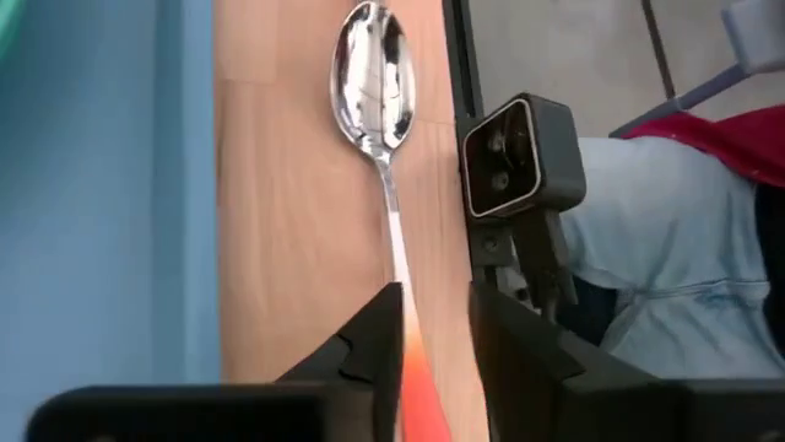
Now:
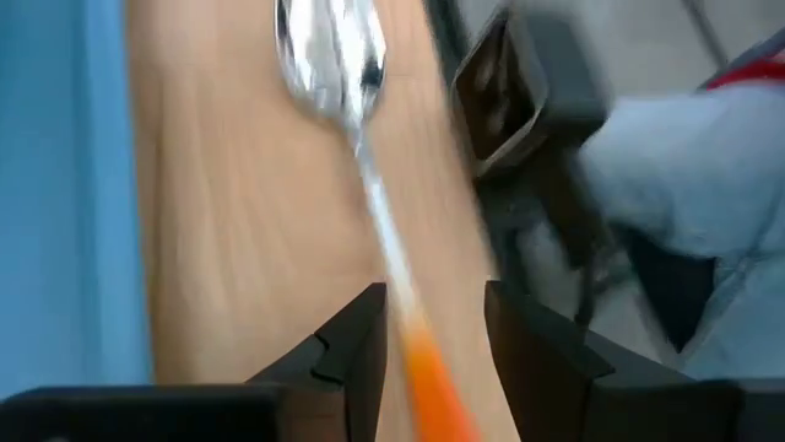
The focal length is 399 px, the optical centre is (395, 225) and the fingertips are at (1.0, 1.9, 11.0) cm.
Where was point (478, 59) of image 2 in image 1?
[490, 129]
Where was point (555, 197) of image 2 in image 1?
[530, 250]
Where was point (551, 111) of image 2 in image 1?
[543, 187]
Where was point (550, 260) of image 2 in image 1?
[517, 295]
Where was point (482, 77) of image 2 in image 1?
[492, 144]
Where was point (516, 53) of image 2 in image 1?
[529, 136]
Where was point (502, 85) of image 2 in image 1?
[508, 156]
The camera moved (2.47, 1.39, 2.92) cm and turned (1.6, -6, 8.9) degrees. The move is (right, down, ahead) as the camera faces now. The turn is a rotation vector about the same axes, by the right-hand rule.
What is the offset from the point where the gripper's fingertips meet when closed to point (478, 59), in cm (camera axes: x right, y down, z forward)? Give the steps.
Match in image 1: (490, 129)
Lens distortion: small
Corrected for the turn = (490, 129) rotated by (-1.6, 6, -8.9) degrees = (519, 121)
Disparity in y = 121 − 59 = 62 px
Pixels from centre = 121 − 225 = -104 px
Depth = (focal length × move down − pixels from centre × move ahead) ÷ disparity = (399 × 1.39 − (-104) × 2.92) ÷ 62 = (554.61 − (-303.68)) ÷ 62 = 858.29 ÷ 62 = 13.8 cm
Right of the camera = (x − centre x) × depth ÷ focal length = (478 − 395) × 13.8 ÷ 399 = 2.9 cm
Down from the camera = (y − centre y) × depth ÷ focal length = (59 − 225) × 13.8 ÷ 399 = -5.7 cm
From the fingertips = (right, down, depth) − fingertips = (2.9, -5.7, 13.8) − (1.0, 1.9, 11.0) = (1.9, -7.6, 2.8) cm
Is that point where the fingertips would close? no
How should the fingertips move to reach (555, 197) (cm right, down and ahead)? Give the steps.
Match in image 1: (530, 250)
Lens distortion: small
Corrected for the turn = (530, 250) rotated by (-1.6, 6, -8.9) degrees = (582, 237)
Disparity in y = 237 − 197 = 40 px
Pixels from centre = 237 − 225 = 12 px
Depth = (focal length × move down − pixels from centre × move ahead) ÷ disparity = (399 × 1.39 − 12 × 2.92) ÷ 40 = (554.61 − 35.04) ÷ 40 = 519.57 ÷ 40 = 13.0 cm
Right of the camera = (x − centre x) × depth ÷ focal length = (555 − 395) × 13.0 ÷ 399 = 5.2 cm
Down from the camera = (y − centre y) × depth ÷ focal length = (197 − 225) × 13.0 ÷ 399 = -0.9 cm
From the fingertips = (right, down, depth) − fingertips = (5.2, -0.9, 13.0) − (1.0, 1.9, 11.0) = (4.2, -2.8, 2.0) cm
Is that point where the fingertips would close? no
